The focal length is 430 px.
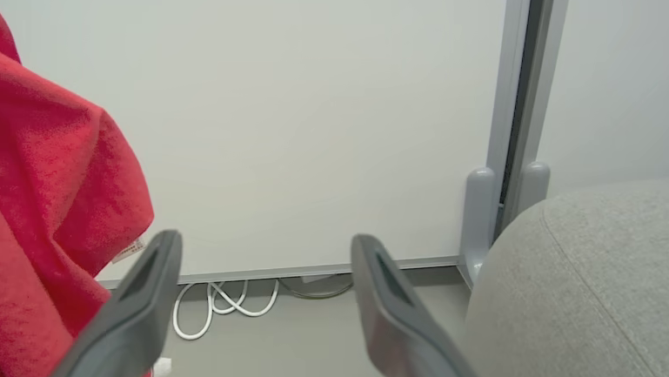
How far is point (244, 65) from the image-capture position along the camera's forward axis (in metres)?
0.569

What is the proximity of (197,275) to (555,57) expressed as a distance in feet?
2.050

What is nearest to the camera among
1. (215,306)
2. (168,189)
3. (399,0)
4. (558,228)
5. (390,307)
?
(390,307)

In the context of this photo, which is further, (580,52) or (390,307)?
(580,52)

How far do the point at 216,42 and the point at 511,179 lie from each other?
47.5 centimetres

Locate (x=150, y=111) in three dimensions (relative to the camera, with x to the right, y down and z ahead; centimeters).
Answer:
(-26.2, -11.1, 58.4)

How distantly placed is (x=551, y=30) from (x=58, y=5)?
2.052 feet

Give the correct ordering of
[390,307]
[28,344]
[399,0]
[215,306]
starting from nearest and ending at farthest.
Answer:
[390,307] → [28,344] → [399,0] → [215,306]

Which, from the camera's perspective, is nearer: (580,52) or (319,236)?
(580,52)

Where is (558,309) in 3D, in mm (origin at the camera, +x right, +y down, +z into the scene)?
(155, 85, 313)

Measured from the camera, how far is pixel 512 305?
1.186 ft

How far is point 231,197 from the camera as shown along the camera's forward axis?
65.6 centimetres

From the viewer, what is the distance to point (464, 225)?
713 millimetres

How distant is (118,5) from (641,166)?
0.766m

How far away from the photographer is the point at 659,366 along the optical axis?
0.241 meters

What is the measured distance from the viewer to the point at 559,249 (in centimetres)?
35.0

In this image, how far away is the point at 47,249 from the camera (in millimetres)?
162

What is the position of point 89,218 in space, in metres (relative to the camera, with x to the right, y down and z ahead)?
(-0.117, 0.014, 0.188)

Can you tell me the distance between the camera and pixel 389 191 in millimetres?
675

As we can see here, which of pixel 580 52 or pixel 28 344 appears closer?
pixel 28 344

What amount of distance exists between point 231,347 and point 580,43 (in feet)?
2.167

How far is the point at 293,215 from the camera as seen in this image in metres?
0.680

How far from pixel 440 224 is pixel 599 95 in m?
0.272
